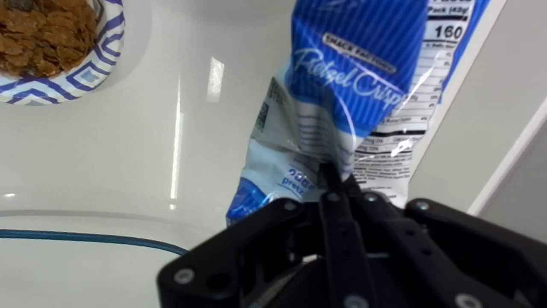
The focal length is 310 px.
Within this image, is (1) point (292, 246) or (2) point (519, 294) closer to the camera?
(2) point (519, 294)

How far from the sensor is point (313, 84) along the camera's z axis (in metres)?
0.123

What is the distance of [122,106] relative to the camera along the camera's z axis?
0.309 m

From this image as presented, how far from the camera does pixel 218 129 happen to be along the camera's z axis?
0.351 metres

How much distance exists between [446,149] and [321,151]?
0.350m

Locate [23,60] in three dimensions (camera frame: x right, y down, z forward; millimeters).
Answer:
(-198, -74, 247)

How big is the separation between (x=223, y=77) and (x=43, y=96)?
153mm

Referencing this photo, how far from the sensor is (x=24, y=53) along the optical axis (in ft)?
0.813

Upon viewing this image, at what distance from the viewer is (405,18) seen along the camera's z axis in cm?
10.6

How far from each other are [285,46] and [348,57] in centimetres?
21.7

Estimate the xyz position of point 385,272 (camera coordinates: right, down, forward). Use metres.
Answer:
(0.031, 0.033, 0.089)

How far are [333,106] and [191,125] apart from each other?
247 mm

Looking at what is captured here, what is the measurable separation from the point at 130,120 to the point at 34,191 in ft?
0.431

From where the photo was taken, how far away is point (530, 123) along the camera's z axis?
13.00 inches

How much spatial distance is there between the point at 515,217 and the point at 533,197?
0.031 m

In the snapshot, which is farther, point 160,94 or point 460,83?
point 460,83

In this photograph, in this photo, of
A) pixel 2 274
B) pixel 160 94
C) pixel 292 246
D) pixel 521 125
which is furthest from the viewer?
pixel 2 274

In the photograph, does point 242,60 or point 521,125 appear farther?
point 521,125

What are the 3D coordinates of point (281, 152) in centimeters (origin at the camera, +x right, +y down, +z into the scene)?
(0.3, -0.1, 15.3)

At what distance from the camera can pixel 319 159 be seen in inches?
5.72

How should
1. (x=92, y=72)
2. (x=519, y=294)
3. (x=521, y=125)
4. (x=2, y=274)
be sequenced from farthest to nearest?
(x=2, y=274)
(x=521, y=125)
(x=92, y=72)
(x=519, y=294)

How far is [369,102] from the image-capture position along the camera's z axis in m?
0.120

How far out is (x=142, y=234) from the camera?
0.404 meters
